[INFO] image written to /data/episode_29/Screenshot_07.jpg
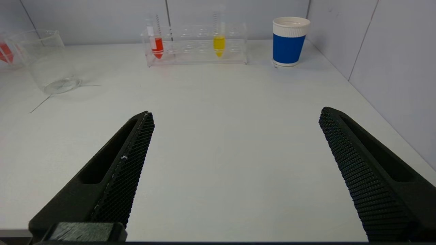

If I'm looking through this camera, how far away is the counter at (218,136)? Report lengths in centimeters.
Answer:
32.3 centimetres.
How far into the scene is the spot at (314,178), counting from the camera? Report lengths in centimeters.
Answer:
25.9 centimetres.
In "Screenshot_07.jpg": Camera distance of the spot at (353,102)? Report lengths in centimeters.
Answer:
38.2 centimetres.
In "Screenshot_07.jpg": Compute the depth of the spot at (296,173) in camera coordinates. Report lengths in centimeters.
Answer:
26.5 centimetres.
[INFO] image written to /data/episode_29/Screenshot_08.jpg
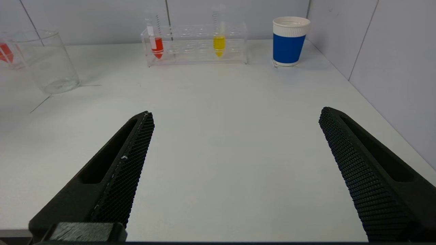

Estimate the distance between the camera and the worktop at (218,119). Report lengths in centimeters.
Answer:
35.5 centimetres.
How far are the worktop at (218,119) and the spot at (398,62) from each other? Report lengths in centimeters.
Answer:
27.4 centimetres.
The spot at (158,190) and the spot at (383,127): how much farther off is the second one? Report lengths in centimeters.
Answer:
7.4 centimetres.
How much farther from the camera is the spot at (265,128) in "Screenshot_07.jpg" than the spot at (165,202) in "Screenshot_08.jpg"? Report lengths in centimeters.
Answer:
9.4 centimetres.
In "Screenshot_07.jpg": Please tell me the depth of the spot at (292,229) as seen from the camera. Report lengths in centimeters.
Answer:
21.2 centimetres.
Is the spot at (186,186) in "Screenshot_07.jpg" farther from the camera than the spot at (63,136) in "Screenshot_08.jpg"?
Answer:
No.
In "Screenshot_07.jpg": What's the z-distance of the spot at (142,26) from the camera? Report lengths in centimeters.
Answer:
65.0 centimetres.
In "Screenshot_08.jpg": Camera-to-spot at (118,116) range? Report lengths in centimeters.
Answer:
36.9 centimetres.
